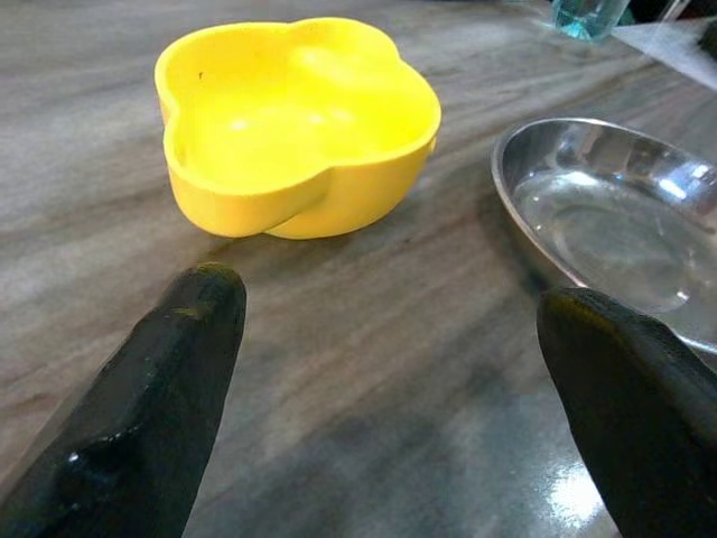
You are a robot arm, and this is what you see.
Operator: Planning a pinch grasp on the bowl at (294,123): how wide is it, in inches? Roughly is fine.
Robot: 4
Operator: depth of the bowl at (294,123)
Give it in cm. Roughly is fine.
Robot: 22
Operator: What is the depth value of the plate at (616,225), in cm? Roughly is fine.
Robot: 23
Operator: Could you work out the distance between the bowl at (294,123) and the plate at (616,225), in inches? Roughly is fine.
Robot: 7
